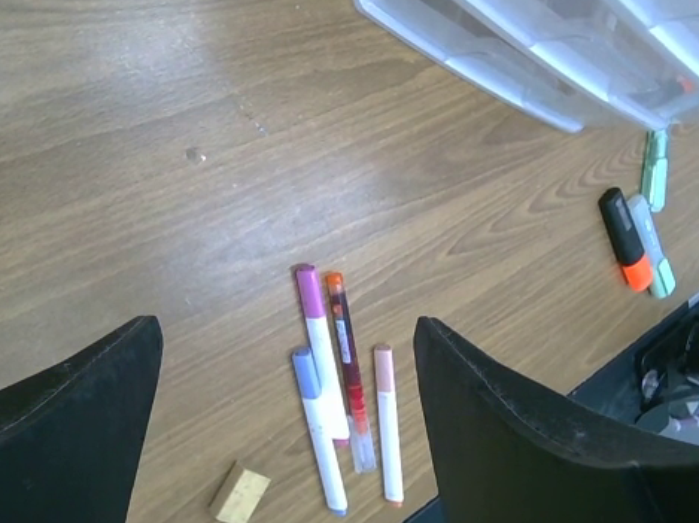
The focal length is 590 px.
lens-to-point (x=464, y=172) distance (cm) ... 41.7
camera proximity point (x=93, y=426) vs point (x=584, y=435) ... point (x=584, y=435)
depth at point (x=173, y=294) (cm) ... 30.4
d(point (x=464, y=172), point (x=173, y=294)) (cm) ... 22.3
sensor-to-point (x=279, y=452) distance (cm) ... 36.2
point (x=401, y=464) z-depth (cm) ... 43.0
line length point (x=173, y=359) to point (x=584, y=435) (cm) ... 26.7
